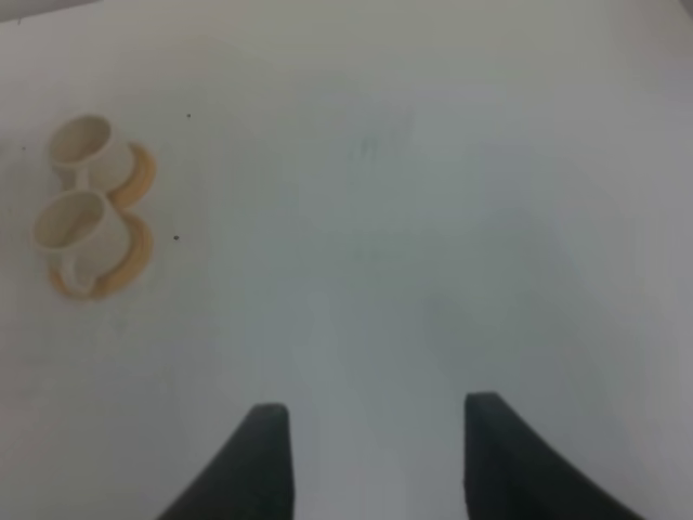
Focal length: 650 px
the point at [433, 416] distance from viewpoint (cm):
38.5
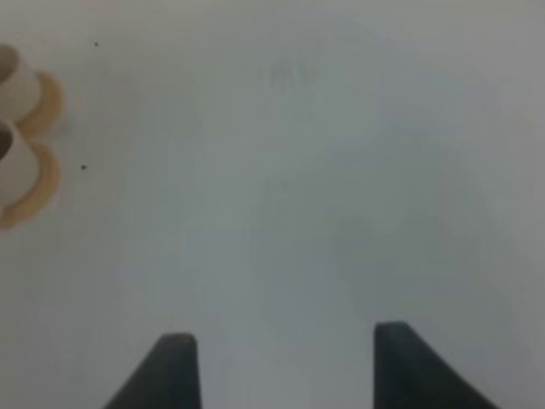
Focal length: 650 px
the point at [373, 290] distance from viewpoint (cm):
40.6
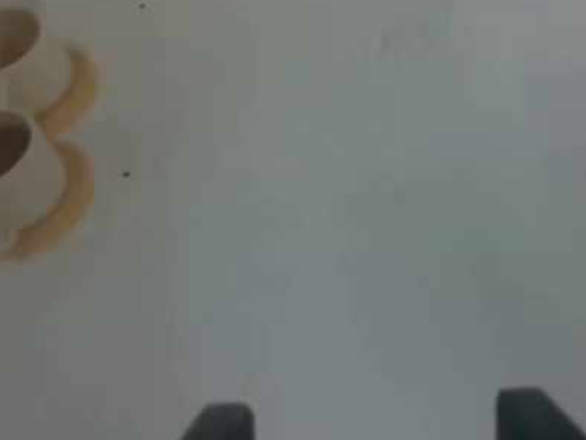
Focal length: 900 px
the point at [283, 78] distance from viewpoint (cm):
52.3
